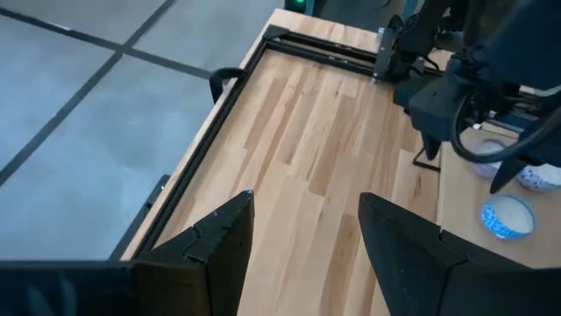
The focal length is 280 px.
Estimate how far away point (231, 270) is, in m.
0.076
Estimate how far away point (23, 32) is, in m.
2.111
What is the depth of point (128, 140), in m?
1.669
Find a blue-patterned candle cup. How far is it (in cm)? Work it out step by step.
Location: (507, 211)
Edges: (508, 195), (508, 239)
Size in the image = 239 - 195 = 44 px
Actual size ≈ 6.2 cm
Distance = focal length * actual size / size in the image = 280 * 6.2 / 44 = 39.5 cm
